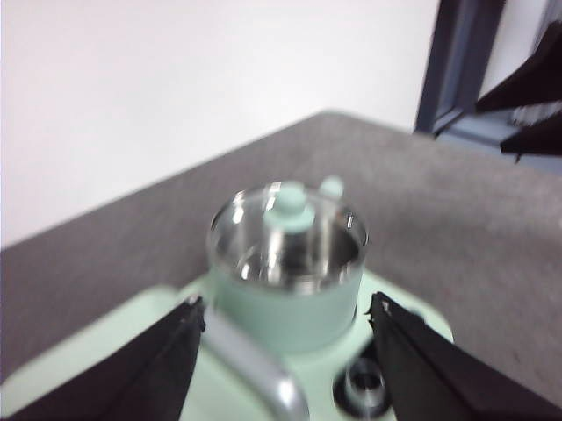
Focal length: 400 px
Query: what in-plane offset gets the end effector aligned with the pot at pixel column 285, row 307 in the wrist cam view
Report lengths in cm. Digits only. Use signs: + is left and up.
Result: 0.3, -12.5
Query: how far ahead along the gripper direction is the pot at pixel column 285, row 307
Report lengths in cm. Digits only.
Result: 18.5
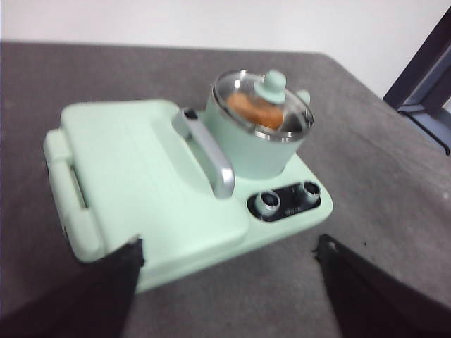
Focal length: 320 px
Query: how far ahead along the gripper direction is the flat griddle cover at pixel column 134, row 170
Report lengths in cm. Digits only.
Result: 24.5
